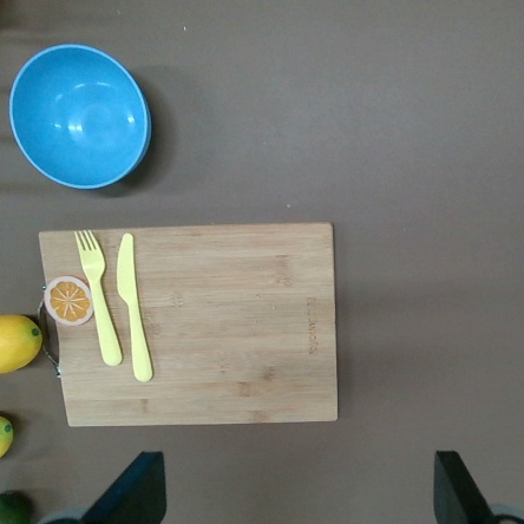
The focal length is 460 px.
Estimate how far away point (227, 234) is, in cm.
51.3
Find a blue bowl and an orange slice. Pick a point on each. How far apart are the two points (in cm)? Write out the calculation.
Blue bowl: at (78, 106), depth: about 48.3 cm
Orange slice: at (67, 294), depth: about 52.2 cm
Offset in the image plane: about 20.3 cm
Depth offset = 52.2 - 48.3 = 3.9 cm
Straight-line distance = sqrt(offset in the image plane^2 + depth offset^2) = sqrt(20.3^2 + 3.9^2) = 20.7 cm
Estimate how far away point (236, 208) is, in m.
0.520
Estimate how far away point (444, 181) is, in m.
0.515
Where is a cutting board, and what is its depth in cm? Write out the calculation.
Position in the image: (237, 297)
Opposite edges: (57, 329), (334, 321)
Size in the image = sqrt((334 - 57)^2 + (329 - 321)^2) = 277 px
Physical size: about 32.6 cm
Depth = focal length * physical size / size in the image = 460 * 32.6 / 277 = 54.1 cm
